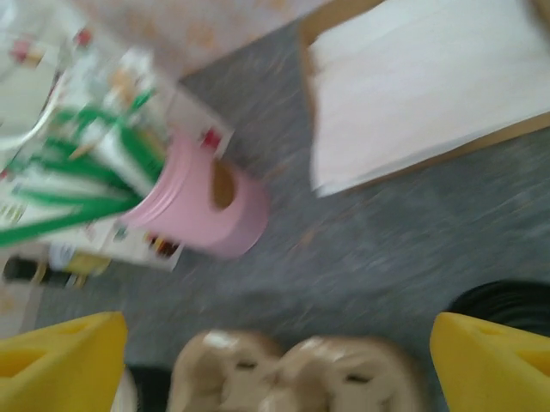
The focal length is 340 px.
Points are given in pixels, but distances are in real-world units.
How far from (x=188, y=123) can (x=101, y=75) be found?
0.418 feet

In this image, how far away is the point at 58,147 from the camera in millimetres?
293

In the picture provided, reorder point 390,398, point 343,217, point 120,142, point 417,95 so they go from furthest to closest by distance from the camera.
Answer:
point 343,217 → point 417,95 → point 390,398 → point 120,142

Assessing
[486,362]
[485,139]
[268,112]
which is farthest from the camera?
[268,112]

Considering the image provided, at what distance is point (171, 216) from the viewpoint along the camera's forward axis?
0.994 feet

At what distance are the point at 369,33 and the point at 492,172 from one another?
8.21 inches

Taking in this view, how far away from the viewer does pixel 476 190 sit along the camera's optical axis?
0.292 m

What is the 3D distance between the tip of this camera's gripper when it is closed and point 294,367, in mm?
194

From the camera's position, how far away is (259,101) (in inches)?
18.90

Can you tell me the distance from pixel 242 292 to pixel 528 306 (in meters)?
0.276

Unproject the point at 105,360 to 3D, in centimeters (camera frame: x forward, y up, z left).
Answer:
(8.3, -3.9, 4.3)

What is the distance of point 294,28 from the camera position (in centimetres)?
49.6

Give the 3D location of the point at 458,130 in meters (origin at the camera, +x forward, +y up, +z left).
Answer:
(0.243, 0.053, -0.131)

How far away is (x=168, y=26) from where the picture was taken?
0.543 m

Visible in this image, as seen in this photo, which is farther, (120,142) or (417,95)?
(417,95)

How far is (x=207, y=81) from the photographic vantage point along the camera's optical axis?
1.851 ft

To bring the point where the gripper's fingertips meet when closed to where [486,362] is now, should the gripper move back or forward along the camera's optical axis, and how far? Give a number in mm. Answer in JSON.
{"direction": "back", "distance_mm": 23}

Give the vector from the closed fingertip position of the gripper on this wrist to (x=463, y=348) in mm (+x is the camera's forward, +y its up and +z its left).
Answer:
(-15, 1, -43)

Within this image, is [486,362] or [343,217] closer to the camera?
[486,362]

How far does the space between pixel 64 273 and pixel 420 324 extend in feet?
1.693

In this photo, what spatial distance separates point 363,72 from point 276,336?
29.4 centimetres

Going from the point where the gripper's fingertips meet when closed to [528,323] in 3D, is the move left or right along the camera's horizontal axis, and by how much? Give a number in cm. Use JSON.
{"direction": "right", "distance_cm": 12.9}

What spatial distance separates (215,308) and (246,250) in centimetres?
7.8

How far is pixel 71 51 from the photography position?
0.308 metres

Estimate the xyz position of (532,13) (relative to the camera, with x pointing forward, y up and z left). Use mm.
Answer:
(292, 167, -222)

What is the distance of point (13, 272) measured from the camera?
0.471 metres

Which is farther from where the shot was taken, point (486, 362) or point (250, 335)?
point (250, 335)
